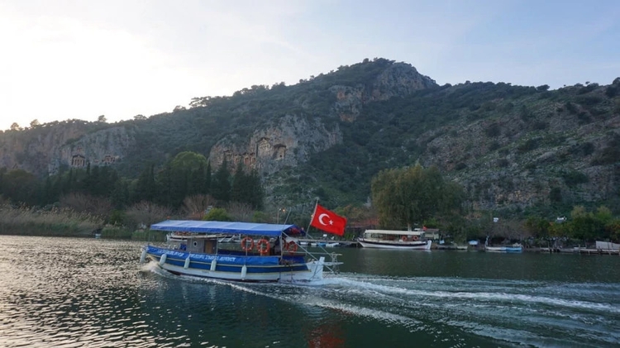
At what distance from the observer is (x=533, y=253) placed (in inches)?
2635

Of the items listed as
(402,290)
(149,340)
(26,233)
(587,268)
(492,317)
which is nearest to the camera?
(149,340)

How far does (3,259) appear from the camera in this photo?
34562 mm

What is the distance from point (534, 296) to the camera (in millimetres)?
23656

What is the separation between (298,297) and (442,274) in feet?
50.7

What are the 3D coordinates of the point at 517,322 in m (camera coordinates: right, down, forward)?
(8.60, 6.18, 18.11)

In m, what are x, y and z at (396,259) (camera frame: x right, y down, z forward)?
(9.94, 9.80, 50.19)

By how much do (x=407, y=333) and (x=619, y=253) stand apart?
64.9 m

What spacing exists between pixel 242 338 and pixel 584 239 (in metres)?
73.1

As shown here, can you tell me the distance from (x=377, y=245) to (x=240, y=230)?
50.1 meters

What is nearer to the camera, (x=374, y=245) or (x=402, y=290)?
(x=402, y=290)

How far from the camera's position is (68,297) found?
21.5 metres

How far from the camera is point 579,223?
2746 inches

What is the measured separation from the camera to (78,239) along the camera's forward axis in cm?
6341

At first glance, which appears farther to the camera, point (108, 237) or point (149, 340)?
point (108, 237)

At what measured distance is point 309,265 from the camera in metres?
28.3

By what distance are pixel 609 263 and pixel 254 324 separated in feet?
157

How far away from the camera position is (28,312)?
18.4 m

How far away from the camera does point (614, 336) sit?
16.4m

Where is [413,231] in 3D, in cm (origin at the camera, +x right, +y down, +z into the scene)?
(1832, 1022, 7700)

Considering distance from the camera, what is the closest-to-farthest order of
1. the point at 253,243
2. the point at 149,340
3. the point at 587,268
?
the point at 149,340 → the point at 253,243 → the point at 587,268

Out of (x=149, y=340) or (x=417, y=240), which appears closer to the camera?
(x=149, y=340)

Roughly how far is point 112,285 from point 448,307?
18677mm
